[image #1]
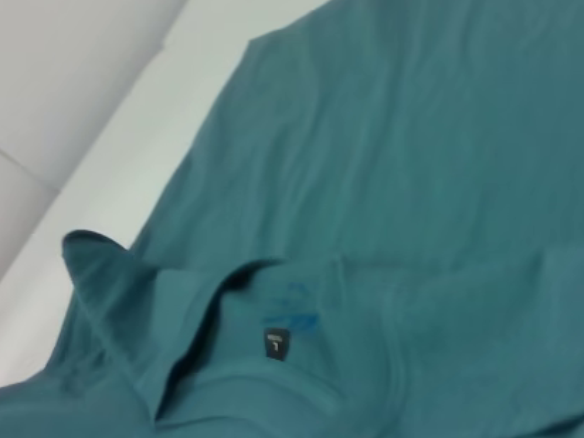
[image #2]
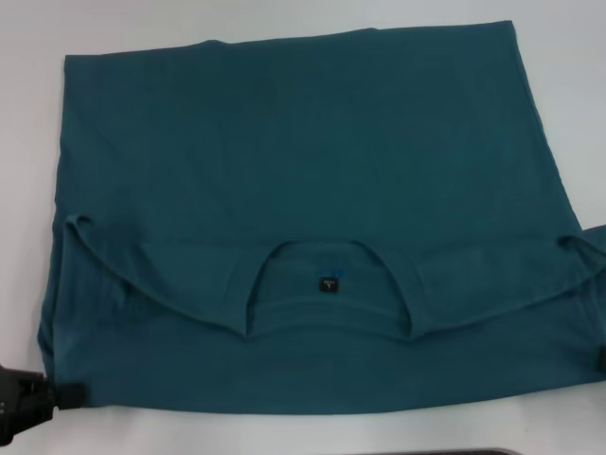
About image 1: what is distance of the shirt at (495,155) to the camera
38.2 cm.

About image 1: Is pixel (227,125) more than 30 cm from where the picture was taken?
Yes.

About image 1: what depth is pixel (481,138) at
39.8 cm.

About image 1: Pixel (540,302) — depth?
30.7 cm.

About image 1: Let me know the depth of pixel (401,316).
35.2 cm.

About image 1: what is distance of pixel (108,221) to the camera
79.0 cm.

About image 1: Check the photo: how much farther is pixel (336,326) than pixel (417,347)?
5.1 cm.

